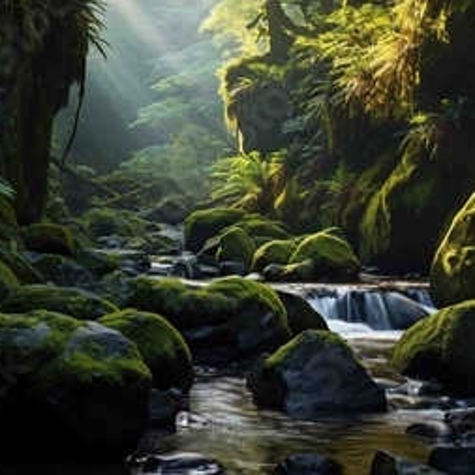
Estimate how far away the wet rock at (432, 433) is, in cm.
627.3
